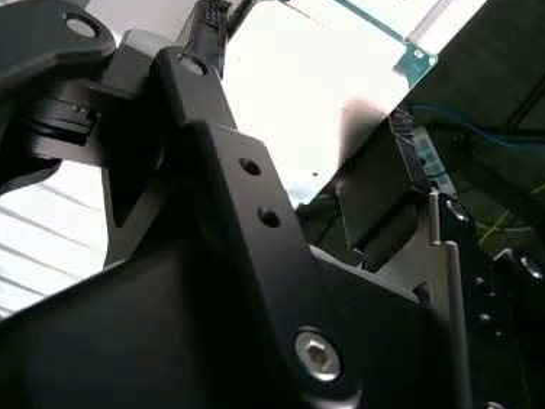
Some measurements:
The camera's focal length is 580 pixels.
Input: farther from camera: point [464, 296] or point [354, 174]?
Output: point [354, 174]
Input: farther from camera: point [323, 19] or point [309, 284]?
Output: point [323, 19]
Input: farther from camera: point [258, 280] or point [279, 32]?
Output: point [279, 32]
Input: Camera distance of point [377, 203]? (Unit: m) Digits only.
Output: 0.151
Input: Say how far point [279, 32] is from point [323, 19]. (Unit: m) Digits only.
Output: 0.012
